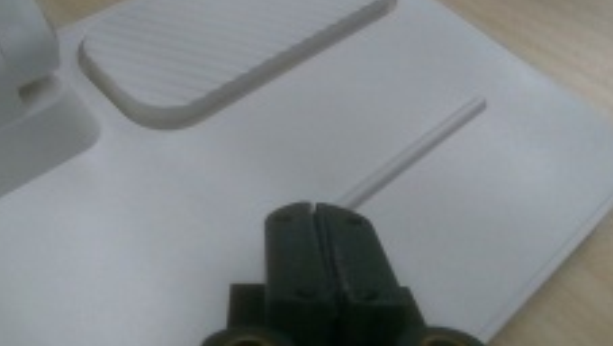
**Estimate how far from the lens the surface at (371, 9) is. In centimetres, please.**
16.4

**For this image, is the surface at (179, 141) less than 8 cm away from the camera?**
No

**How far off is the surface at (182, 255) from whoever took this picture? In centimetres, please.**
11.3

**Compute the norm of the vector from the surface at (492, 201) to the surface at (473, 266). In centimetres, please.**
1.8

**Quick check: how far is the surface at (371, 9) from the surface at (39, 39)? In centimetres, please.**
9.0

